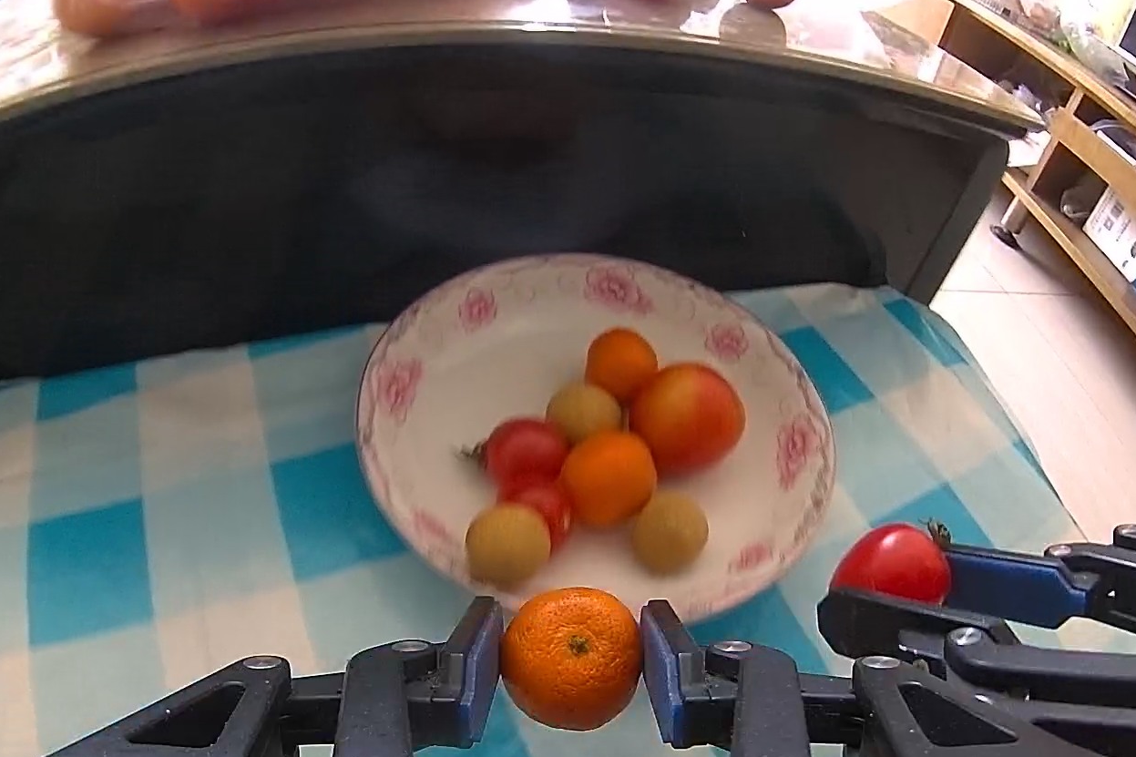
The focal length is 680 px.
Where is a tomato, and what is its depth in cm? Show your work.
Position in the image: (529, 490)
Endpoints: (515, 479), (570, 532)
Apparent span = sqrt((570 - 515)**2 + (532 - 479)**2) = 76 px
Real span ~ 2.5 cm
Distance from the camera = focal length * real span / apparent span = 680 * 2.5 / 76 = 22.4 cm
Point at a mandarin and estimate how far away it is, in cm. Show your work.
Position in the image: (620, 359)
Endpoints: (604, 389), (639, 333)
Apparent span = sqrt((639 - 604)**2 + (389 - 333)**2) = 66 px
Real span ~ 2.7 cm
Distance from the camera = focal length * real span / apparent span = 680 * 2.7 / 66 = 27.8 cm
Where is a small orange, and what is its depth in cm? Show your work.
Position in the image: (569, 647)
Endpoints: (571, 588), (571, 730)
Apparent span = 730 - 588 = 142 px
Real span ~ 3.1 cm
Distance from the camera = focal length * real span / apparent span = 680 * 3.1 / 142 = 14.8 cm
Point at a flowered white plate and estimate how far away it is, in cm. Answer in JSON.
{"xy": [484, 346], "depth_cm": 29.4}
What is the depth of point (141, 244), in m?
0.23
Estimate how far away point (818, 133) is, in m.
0.28
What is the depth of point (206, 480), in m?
0.24
